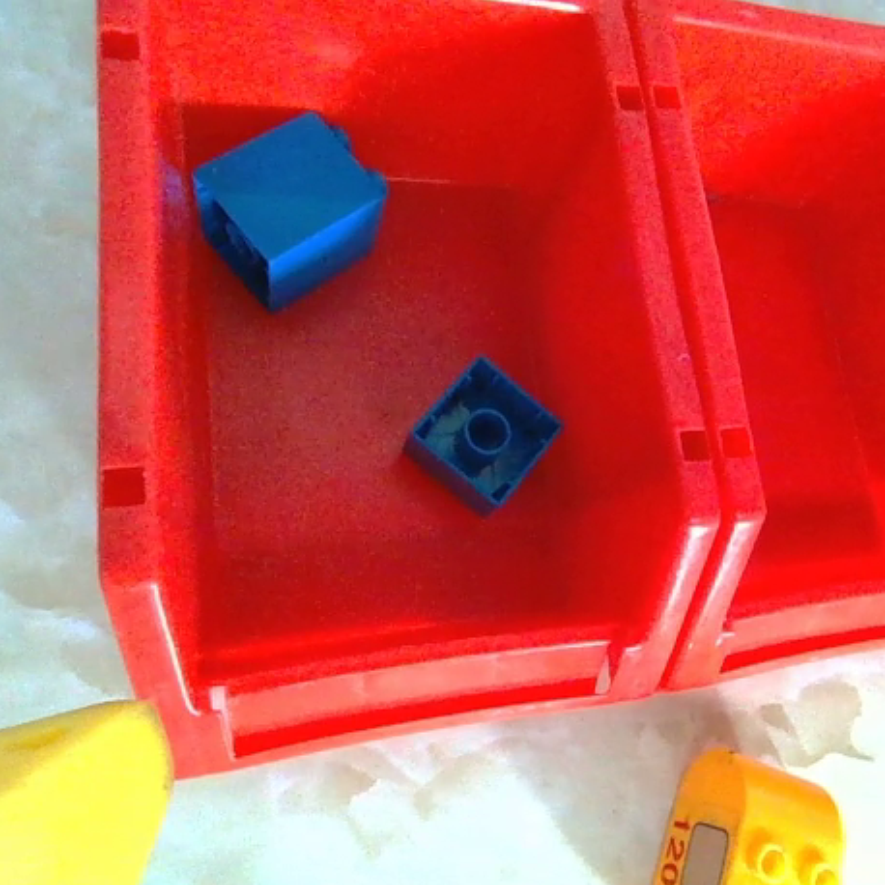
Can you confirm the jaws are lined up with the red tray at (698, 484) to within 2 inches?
yes

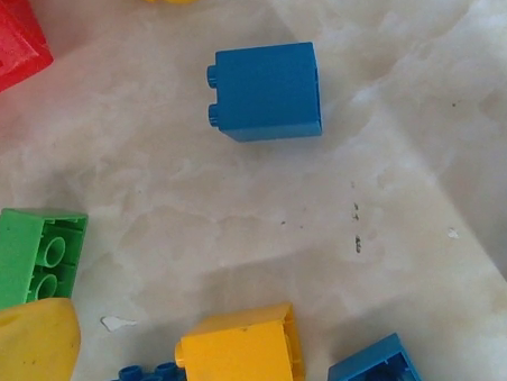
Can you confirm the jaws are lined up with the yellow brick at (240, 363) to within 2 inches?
no

